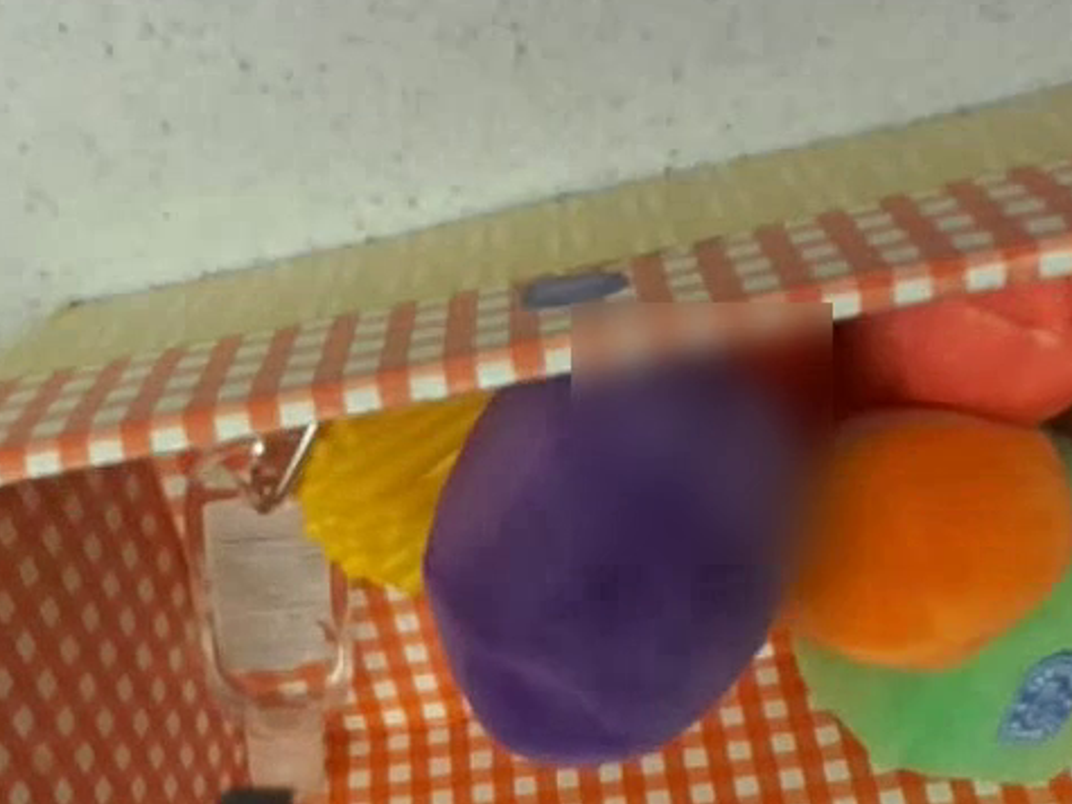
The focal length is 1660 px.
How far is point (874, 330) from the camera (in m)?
0.31
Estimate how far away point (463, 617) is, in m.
0.29
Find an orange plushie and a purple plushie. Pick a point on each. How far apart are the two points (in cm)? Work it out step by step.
Orange plushie: at (937, 520), depth ~ 29.2 cm
Purple plushie: at (608, 561), depth ~ 27.1 cm
Difference across the image ~ 6.1 cm
Depth difference = 29.2 - 27.1 = 2.1 cm
Distance = sqrt(difference across the image**2 + depth difference**2) = sqrt(6.1**2 + 2.1**2) = 6.5 cm
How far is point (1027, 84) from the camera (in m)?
0.33
